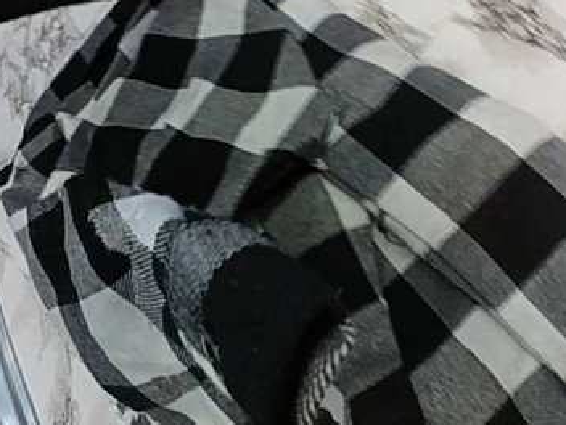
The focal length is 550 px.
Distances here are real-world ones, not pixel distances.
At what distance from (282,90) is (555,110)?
0.140 metres

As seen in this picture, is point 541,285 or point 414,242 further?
point 414,242

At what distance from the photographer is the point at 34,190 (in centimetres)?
35.4

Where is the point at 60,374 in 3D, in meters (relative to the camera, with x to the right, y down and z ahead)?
(-0.145, 0.109, 0.337)

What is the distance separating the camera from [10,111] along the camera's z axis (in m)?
0.465

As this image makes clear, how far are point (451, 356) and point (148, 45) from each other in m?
0.274

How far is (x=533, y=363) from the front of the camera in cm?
20.4

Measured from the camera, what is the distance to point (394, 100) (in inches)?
9.85

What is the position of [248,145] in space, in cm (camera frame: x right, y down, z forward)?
(-1.7, -3.4, 27.7)

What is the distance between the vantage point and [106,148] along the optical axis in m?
0.321

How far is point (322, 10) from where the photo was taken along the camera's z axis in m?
0.298

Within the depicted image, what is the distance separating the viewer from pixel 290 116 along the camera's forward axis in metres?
0.269

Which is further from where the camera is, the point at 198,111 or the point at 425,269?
the point at 198,111

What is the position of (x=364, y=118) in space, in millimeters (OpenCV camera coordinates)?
(38, -44, 254)

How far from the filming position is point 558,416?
0.193 meters

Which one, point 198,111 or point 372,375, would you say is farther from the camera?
point 198,111

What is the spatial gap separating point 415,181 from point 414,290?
0.163ft

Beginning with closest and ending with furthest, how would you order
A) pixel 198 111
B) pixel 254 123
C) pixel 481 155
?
1. pixel 481 155
2. pixel 254 123
3. pixel 198 111

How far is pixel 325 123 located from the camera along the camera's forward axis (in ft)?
0.846

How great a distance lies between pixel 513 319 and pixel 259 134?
151mm

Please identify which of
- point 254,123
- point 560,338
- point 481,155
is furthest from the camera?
point 254,123

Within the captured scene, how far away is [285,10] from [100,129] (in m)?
0.135

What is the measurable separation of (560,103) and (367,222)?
0.112 m
